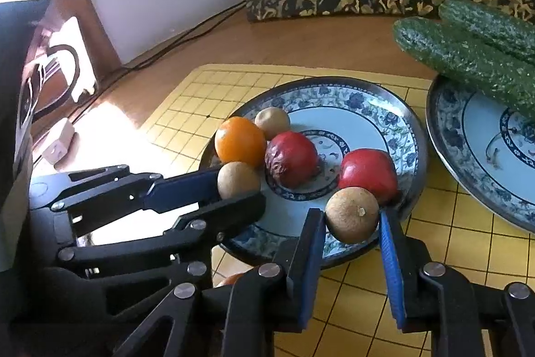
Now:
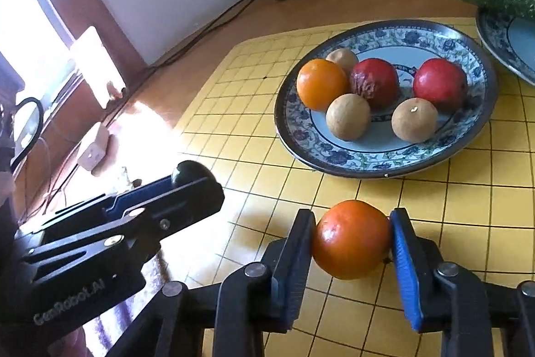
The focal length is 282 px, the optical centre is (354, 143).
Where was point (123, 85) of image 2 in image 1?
[95, 81]
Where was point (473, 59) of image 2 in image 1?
[411, 142]
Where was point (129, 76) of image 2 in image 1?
[102, 73]
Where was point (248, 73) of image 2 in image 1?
[196, 106]
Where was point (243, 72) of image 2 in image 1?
[192, 103]
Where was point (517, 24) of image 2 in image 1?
[479, 99]
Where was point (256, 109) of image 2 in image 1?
[191, 152]
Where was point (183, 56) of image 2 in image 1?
[152, 65]
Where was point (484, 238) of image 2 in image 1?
[364, 347]
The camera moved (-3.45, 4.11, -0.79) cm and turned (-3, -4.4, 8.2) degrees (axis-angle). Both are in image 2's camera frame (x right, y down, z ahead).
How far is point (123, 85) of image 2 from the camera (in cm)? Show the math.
Match in image 1: (95, 81)
Lens distortion: too large to triangulate
Depth by eye ≈ 36.8 cm
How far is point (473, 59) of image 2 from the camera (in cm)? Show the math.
Match in image 1: (411, 142)
Lens distortion: too large to triangulate
Depth by eye ≈ 17.0 cm
